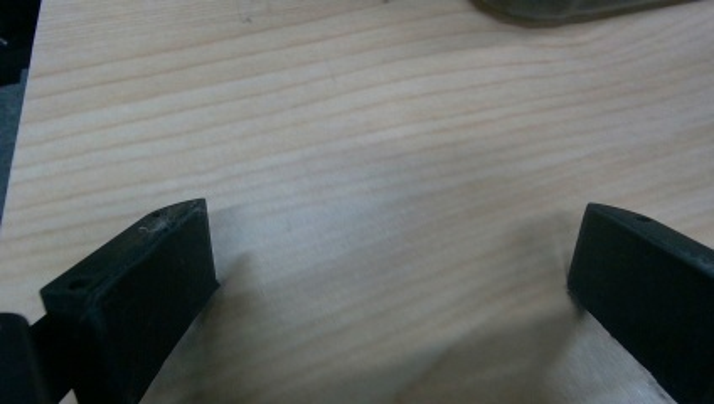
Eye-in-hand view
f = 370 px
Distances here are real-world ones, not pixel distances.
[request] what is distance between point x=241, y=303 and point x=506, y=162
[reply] 3.4 inches
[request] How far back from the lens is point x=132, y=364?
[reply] 2.4 inches
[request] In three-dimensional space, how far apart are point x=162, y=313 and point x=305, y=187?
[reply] 2.1 inches
